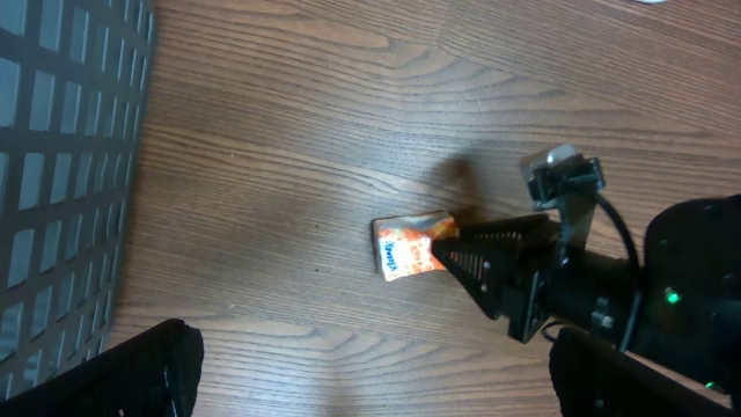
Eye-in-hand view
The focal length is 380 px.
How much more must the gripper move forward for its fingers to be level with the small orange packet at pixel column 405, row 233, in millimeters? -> 228 mm
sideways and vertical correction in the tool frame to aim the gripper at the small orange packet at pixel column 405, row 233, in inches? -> right 1.2 in and down 3.9 in
